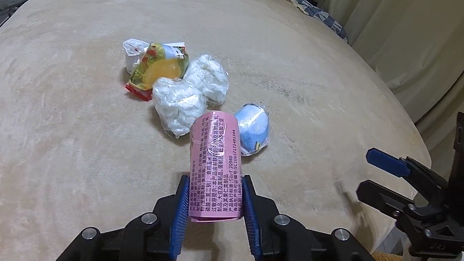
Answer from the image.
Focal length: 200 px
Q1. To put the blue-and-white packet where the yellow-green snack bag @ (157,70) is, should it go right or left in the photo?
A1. Left

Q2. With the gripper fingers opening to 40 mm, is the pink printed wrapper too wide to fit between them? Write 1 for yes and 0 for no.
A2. 0

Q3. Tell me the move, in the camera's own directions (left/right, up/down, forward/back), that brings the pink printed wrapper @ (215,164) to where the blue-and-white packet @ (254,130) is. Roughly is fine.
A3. Right: 38 mm; up: 19 mm; forward: 94 mm

